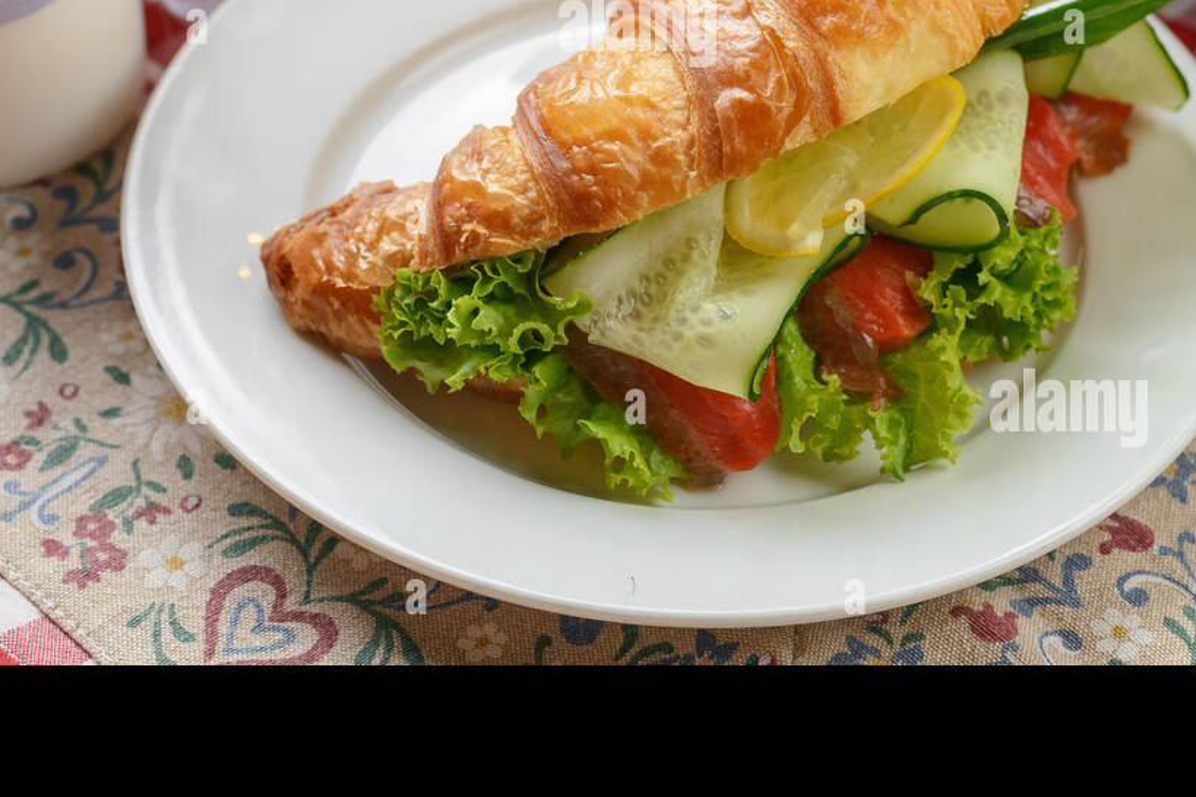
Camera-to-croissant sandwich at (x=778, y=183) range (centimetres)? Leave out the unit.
52.8
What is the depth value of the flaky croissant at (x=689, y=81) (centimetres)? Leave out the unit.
51.1
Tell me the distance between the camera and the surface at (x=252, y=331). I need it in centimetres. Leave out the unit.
52.7
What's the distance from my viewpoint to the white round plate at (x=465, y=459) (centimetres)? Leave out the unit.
51.0
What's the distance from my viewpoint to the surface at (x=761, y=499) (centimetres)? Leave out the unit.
51.5
